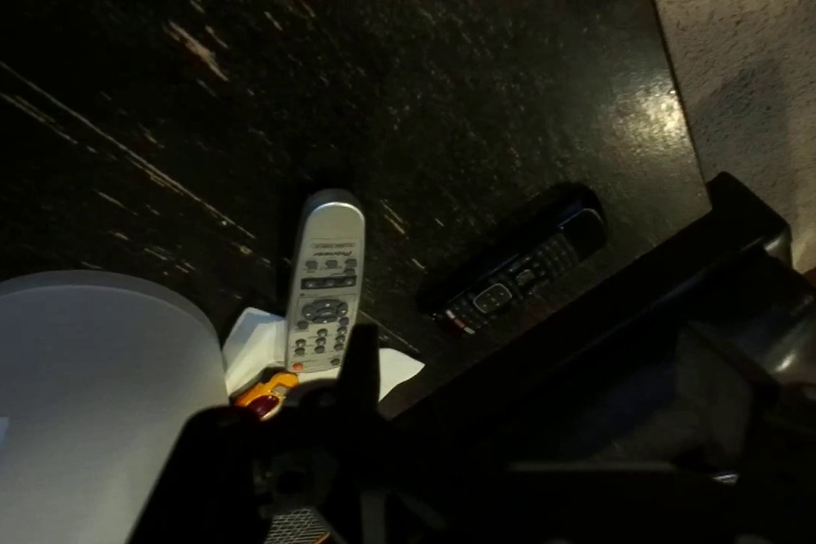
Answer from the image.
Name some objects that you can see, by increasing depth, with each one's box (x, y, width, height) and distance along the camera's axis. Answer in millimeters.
silver remote control: [285, 189, 80, 184]; 334 mm
white paper: [223, 308, 201, 91]; 382 mm
black remote control: [418, 184, 189, 150]; 391 mm

